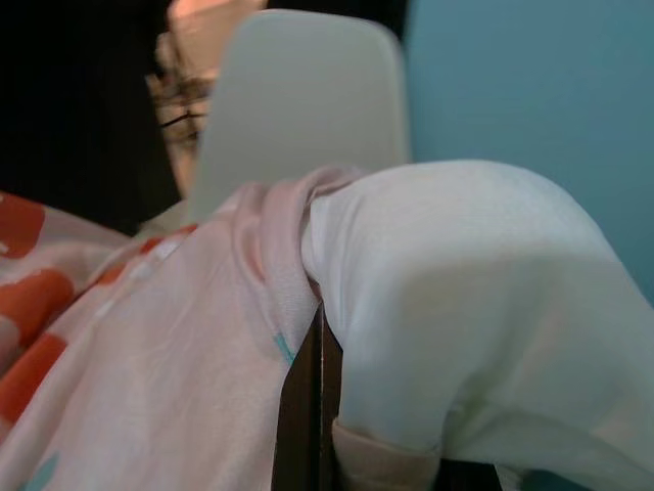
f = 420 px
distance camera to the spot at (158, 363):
11.6 cm
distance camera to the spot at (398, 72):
38.4 cm
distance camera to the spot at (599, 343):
5.9 cm
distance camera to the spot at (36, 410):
12.4 cm
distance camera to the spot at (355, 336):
6.7 cm
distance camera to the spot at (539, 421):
6.2 cm
